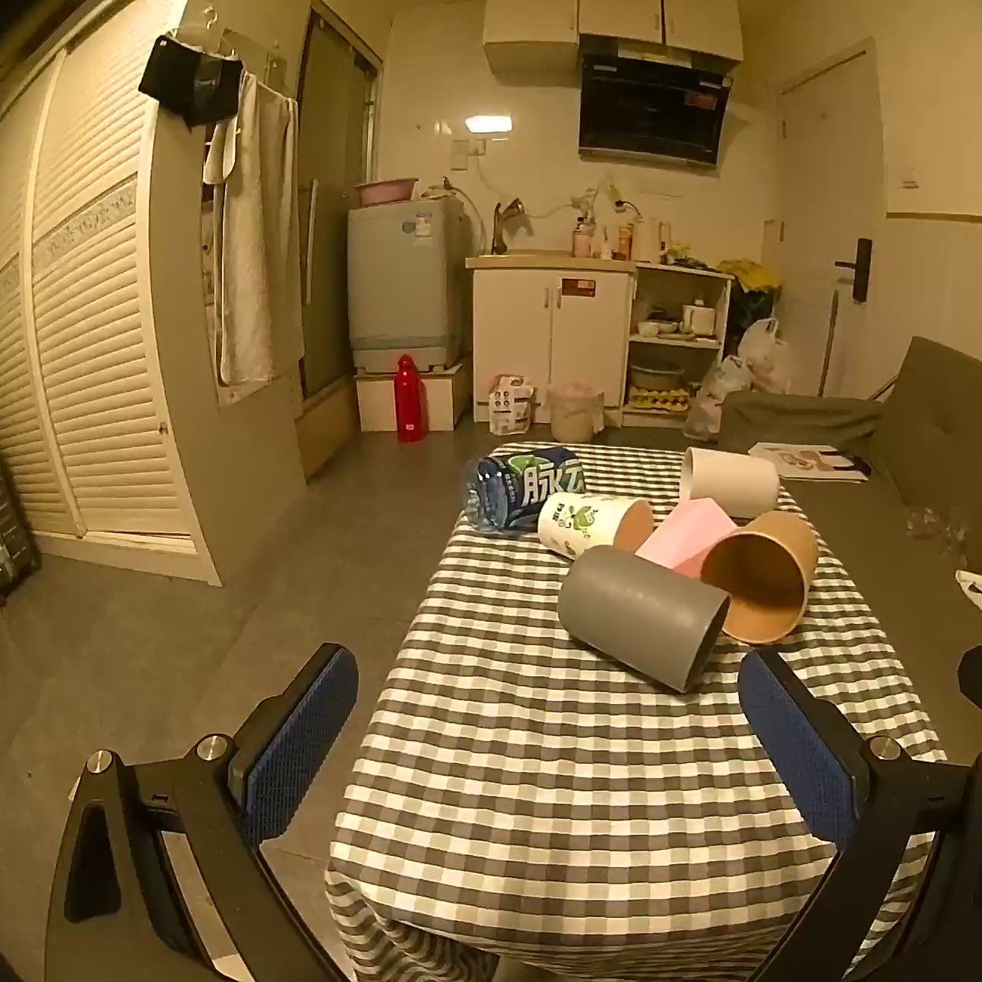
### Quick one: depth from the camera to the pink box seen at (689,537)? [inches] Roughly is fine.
The pink box seen at (689,537) sits about 14 in away.

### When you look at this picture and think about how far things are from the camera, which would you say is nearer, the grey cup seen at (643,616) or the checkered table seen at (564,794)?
The nearer one is the checkered table.

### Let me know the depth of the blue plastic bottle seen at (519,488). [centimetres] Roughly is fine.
Maybe 42 cm.

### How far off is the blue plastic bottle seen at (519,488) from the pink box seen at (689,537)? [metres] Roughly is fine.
roughly 0.16 m

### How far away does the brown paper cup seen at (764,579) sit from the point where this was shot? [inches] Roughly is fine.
Roughly 15 in from the viewpoint.

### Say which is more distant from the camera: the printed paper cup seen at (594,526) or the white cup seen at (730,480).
The white cup, by depth.

